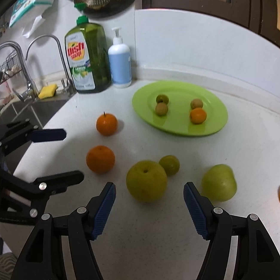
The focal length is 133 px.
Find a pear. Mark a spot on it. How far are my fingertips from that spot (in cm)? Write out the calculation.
Where the fingertips would meet: pixel (150, 184), depth ≈ 12.9 cm
Pear: pixel (146, 181), depth ≈ 13.6 cm
Forward = object depth − fingertip depth = 13.6 − 12.9 = 0.7 cm
Right of the fingertips ≈ -0.5 cm
Down from the fingertips ≈ -0.2 cm
Total distance = √(forward² + right² + down²) = √(0.7² + (-0.5)² + (-0.2)²) = 0.9 cm
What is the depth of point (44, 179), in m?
0.090
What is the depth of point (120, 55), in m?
0.279
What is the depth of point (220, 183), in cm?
13.4
